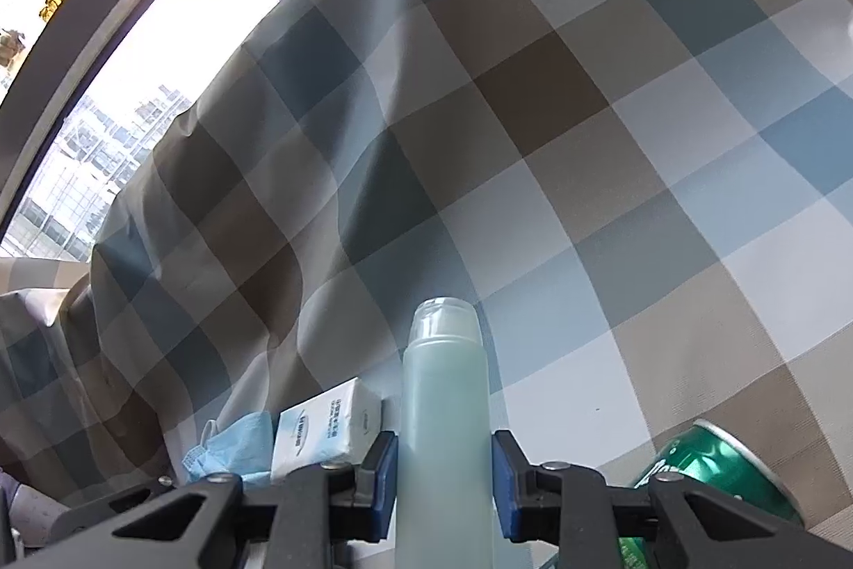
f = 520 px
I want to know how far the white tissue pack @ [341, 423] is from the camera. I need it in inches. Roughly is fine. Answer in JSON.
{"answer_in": 11}
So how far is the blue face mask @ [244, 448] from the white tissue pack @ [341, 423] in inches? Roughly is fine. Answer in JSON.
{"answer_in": 3}
